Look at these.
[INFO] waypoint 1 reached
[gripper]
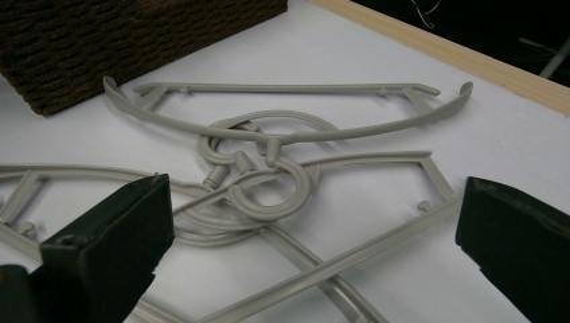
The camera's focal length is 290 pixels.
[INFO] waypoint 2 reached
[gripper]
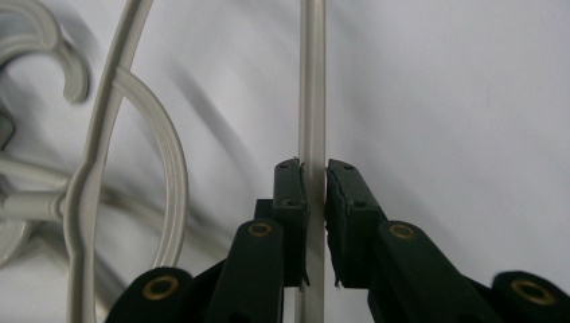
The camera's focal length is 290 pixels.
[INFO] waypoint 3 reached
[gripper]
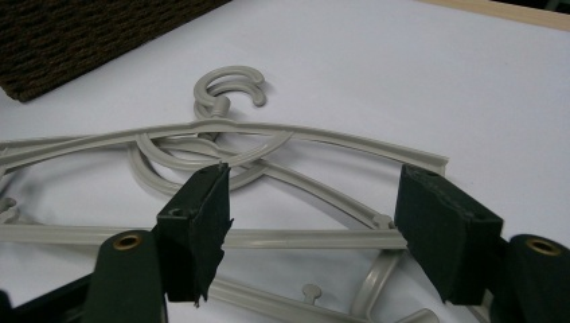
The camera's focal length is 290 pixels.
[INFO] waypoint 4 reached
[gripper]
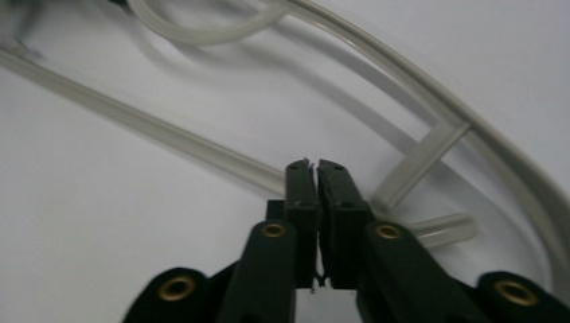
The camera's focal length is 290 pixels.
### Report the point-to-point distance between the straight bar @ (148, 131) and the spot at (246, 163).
6.1 cm

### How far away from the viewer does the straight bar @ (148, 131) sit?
16.2 cm

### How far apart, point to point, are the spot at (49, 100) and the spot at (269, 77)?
13.8 cm

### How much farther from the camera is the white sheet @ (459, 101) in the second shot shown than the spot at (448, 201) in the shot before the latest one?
9.7 cm

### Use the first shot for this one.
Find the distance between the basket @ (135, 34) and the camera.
34.1 cm

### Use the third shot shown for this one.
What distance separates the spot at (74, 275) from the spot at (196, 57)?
24.9 cm

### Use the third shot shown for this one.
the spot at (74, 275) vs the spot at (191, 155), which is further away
the spot at (191, 155)

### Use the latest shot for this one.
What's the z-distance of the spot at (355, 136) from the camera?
14.9 cm

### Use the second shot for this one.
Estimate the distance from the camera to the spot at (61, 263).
15.9 cm

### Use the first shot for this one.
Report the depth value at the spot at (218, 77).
37.3 cm

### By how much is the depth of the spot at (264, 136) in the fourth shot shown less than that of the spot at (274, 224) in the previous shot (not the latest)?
3.7 cm

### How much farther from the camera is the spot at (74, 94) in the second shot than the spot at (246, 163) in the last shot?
2.3 cm

